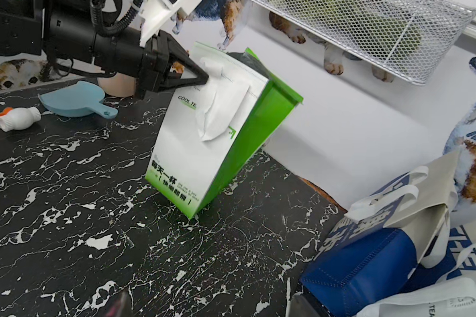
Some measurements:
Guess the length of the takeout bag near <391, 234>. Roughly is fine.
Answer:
Looks like 26 centimetres.
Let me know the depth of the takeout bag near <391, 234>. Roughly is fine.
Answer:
Close to 36 centimetres.
